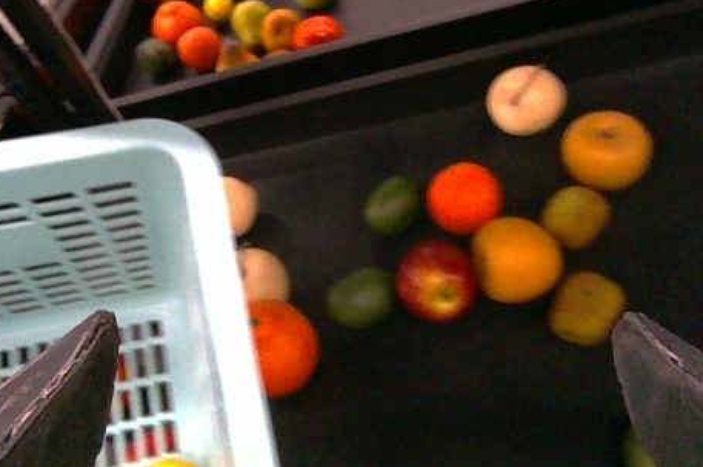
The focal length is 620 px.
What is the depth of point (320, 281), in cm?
73.1
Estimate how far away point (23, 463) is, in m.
0.072
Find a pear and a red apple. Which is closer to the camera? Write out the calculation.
Pear: pixel (236, 56), depth ≈ 103.4 cm
Red apple: pixel (434, 281), depth ≈ 60.8 cm
Compare the depths: 60.8 < 103.4
Closer to the camera: red apple
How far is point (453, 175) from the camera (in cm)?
69.4
